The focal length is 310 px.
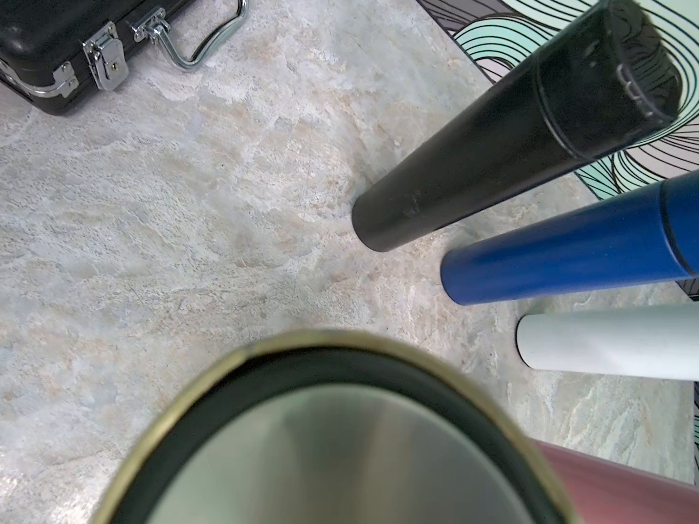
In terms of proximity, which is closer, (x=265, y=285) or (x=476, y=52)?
(x=265, y=285)

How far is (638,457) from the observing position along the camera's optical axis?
1.598ft

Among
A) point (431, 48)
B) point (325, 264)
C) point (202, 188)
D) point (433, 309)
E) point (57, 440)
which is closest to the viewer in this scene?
point (57, 440)

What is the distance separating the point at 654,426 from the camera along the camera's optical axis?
52.3cm

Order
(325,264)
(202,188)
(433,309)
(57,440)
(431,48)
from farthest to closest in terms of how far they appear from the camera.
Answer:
(431,48) > (433,309) > (325,264) > (202,188) > (57,440)

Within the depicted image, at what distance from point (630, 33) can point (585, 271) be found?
15.5cm

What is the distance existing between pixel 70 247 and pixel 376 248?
25.4cm

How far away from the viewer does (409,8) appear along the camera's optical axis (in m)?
0.435

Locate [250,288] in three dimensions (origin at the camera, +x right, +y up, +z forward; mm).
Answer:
(-87, -22, 265)

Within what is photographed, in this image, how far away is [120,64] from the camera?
0.225 meters

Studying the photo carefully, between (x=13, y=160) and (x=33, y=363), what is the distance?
0.437ft

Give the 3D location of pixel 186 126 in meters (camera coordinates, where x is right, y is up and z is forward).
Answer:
(-0.144, 0.111, 0.265)

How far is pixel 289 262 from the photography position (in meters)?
0.285

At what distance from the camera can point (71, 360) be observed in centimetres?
19.9

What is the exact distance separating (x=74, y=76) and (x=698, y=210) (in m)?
0.400

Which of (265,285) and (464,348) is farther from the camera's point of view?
(464,348)

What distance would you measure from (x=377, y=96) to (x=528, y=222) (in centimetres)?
27.7

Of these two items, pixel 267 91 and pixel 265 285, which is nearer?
pixel 265 285

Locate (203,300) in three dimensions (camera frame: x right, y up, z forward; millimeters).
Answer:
(-120, -30, 245)

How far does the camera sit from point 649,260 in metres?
0.214

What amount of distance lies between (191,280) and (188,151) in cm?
10.6

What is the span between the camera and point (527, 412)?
393mm

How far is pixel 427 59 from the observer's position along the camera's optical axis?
0.432 meters
